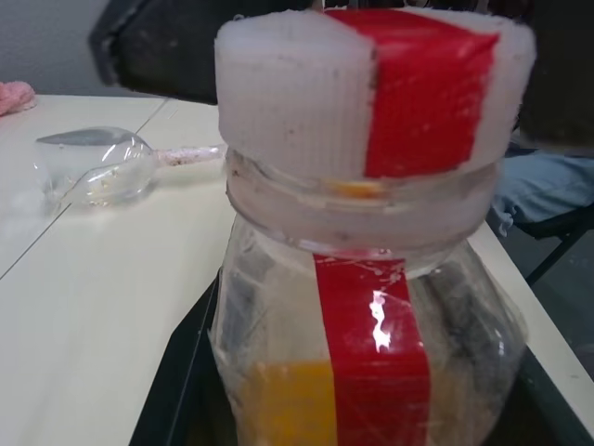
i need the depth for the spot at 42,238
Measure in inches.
The spot at 42,238 sits about 12.2 in away.
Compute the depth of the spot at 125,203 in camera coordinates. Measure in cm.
It's roughly 35.5 cm from the lens.
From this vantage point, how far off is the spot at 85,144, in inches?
13.2 in from the camera.
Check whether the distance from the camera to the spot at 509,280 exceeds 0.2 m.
Yep
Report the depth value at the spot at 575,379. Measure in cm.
About 22.1 cm.
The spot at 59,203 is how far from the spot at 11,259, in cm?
Approximately 8.2 cm.
